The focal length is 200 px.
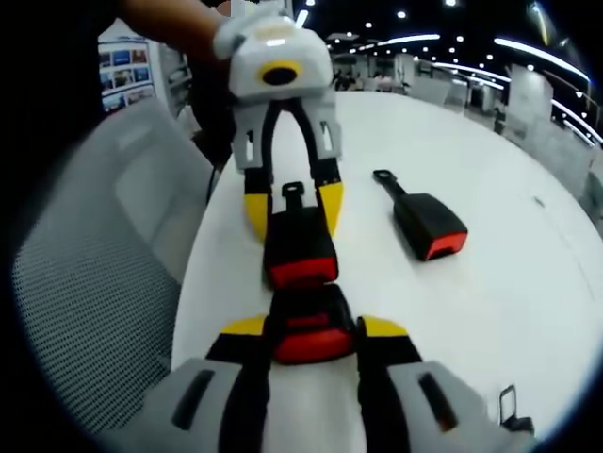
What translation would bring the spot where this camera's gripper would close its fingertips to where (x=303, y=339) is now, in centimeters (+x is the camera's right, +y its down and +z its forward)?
(-0.6, -0.5, -3.0)

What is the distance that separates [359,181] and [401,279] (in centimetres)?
14.8

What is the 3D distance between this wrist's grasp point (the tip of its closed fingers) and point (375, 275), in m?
0.06

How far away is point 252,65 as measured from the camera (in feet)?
0.32

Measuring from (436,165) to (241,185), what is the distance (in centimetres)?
31.9

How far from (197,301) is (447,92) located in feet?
5.12

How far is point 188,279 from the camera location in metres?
0.16

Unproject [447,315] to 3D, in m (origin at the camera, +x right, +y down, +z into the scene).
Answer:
(0.103, 0.062, 0.112)

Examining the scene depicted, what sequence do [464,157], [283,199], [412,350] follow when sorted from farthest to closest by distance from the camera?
[464,157] > [283,199] > [412,350]

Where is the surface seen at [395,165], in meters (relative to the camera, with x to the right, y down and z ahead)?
(0.134, -0.103, 0.276)

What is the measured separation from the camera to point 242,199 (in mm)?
240

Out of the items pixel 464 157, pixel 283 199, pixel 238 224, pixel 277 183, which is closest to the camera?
pixel 238 224

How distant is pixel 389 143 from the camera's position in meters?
0.35

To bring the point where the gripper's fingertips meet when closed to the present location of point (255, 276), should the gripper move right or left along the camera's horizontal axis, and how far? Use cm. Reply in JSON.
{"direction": "left", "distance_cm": 4.7}

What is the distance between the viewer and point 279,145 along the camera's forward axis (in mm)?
372

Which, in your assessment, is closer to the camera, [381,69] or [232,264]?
[232,264]

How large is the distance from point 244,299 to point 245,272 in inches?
1.03

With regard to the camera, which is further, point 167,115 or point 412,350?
point 167,115

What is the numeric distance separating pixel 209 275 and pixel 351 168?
0.23 metres

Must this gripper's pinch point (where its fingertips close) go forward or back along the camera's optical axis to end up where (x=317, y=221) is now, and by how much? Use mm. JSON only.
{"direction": "forward", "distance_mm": 33}

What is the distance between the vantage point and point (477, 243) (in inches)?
6.07

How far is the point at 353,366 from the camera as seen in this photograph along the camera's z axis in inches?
3.92

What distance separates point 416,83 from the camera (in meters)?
1.06

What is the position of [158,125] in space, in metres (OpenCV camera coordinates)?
(-0.217, -0.155, 0.197)

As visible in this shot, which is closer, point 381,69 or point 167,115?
point 167,115

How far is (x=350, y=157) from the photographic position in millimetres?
304

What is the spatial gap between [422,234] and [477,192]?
19.2 centimetres
